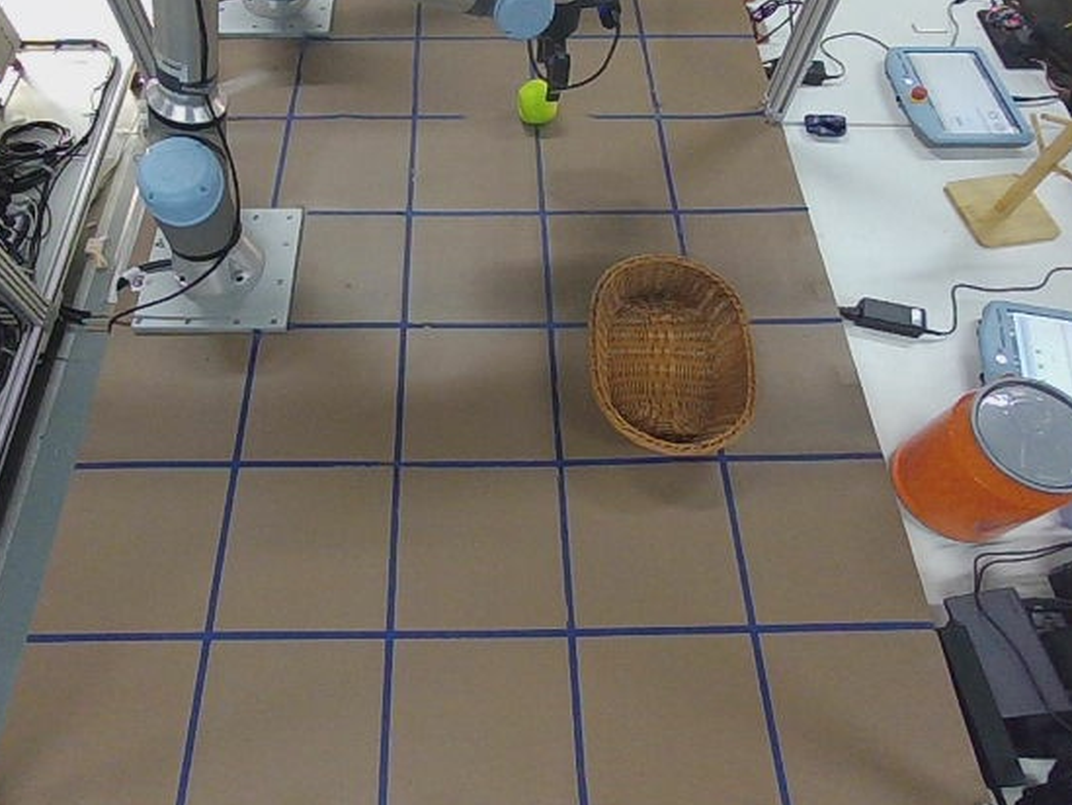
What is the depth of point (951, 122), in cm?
146.7
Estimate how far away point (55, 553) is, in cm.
99.6
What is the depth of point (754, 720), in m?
0.891
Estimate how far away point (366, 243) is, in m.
1.264
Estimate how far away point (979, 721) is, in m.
0.888
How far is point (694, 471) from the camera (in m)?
1.052
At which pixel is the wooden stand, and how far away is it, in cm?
(1006, 210), 136.5 cm
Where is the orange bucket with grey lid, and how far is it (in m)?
(989, 460), 0.925 m
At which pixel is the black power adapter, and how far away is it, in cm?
(899, 319), 125.3 cm
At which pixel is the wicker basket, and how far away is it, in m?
(672, 352), 1.128 m
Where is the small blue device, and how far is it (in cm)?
(819, 124), 149.2 cm
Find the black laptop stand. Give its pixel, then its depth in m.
(1024, 673), 0.902 m
